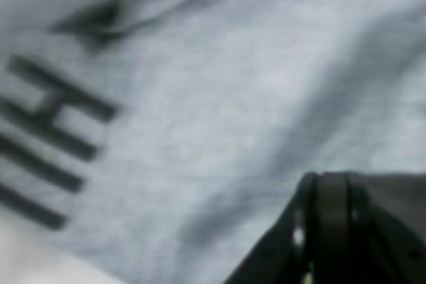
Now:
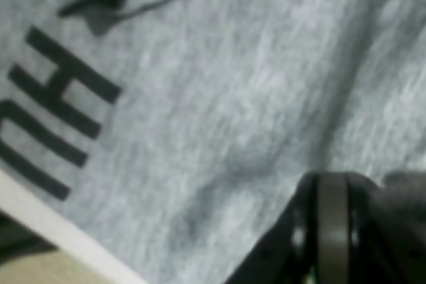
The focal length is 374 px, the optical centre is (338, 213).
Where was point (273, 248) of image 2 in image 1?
on the gripper
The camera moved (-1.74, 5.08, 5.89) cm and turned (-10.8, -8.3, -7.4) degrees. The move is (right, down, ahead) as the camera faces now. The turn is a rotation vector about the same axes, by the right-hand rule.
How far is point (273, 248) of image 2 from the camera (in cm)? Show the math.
Same point in image 1: it moves with the camera, so can't triangulate
Depth ≈ 8.6 cm
